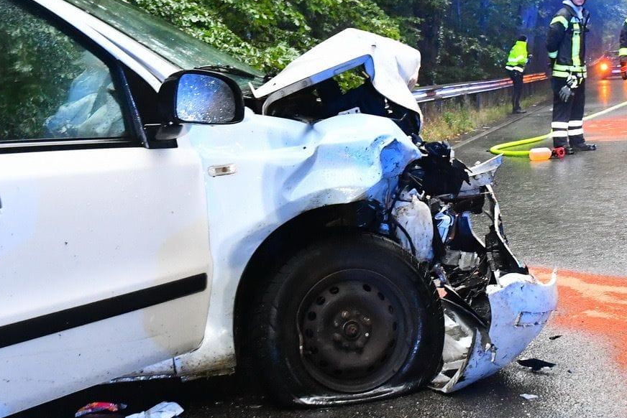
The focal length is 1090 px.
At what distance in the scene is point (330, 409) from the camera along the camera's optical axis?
4.48 metres

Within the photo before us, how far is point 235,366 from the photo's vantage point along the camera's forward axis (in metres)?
4.35

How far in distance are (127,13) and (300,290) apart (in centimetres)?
140

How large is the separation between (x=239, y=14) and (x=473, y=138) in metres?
7.71

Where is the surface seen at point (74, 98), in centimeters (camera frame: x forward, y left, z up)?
(404, 85, 40)

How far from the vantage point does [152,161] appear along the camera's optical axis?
4.04 metres

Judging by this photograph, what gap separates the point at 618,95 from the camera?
35.1 m

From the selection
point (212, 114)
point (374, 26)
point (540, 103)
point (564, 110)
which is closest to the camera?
point (212, 114)

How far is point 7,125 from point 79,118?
0.25 meters

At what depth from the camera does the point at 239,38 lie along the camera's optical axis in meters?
11.4

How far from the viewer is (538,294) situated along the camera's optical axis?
4500mm

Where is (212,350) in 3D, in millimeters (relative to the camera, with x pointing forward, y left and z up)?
(4276, 383, -542)

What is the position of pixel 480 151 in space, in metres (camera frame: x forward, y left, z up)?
(16.23, -2.50, 0.87)

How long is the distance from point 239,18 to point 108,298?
8.51 m

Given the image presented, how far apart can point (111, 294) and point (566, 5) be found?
11415mm

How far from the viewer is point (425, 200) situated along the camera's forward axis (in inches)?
193

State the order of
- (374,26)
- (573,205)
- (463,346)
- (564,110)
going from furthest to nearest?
(374,26)
(564,110)
(573,205)
(463,346)

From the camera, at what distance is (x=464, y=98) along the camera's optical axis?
2211 centimetres

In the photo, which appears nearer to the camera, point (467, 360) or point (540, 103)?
point (467, 360)

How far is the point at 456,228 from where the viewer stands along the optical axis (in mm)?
5037

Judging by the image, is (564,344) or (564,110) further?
(564,110)

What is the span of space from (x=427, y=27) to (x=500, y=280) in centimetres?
2229
